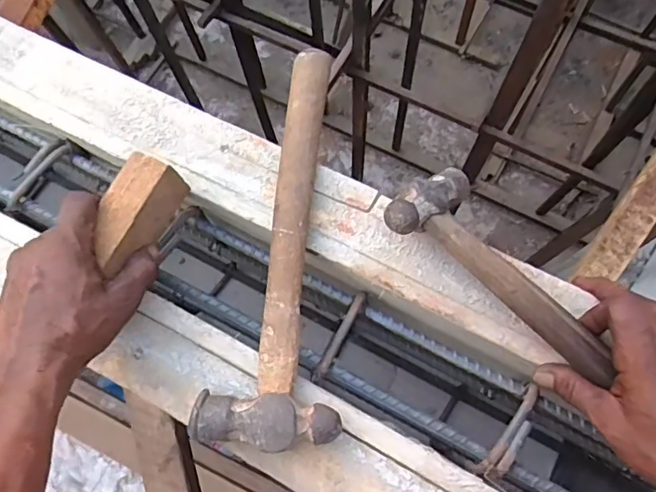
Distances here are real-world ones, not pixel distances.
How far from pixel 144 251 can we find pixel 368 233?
180mm

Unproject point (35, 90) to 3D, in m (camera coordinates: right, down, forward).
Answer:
(-0.269, -0.143, 0.488)

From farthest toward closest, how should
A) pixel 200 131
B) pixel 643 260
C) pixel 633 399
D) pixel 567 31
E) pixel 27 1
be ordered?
pixel 567 31, pixel 643 260, pixel 27 1, pixel 200 131, pixel 633 399

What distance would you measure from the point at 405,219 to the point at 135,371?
243mm

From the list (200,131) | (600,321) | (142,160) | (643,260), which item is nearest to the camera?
(600,321)

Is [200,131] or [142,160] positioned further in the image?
[200,131]

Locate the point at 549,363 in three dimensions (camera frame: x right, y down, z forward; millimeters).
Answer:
(165, 88, 389)

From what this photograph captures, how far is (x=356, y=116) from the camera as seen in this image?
247.8cm

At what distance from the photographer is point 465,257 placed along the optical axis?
393 millimetres

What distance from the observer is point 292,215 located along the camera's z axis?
1.369ft

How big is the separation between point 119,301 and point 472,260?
0.26 m

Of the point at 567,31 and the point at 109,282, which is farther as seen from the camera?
the point at 567,31

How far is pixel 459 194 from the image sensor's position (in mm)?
427

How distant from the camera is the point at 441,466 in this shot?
1.241 ft

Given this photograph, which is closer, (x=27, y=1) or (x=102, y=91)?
(x=102, y=91)

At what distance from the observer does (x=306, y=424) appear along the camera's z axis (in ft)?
1.21

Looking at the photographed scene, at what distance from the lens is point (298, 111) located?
1.462 ft

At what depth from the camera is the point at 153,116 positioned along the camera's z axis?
47.3cm

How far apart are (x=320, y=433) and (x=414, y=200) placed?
7.15 inches

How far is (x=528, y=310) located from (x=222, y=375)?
0.774 feet

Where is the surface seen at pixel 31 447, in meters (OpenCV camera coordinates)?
(-0.156, 0.106, 0.280)

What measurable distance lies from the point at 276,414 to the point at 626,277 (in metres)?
1.97

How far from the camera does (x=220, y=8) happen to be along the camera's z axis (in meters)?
2.15
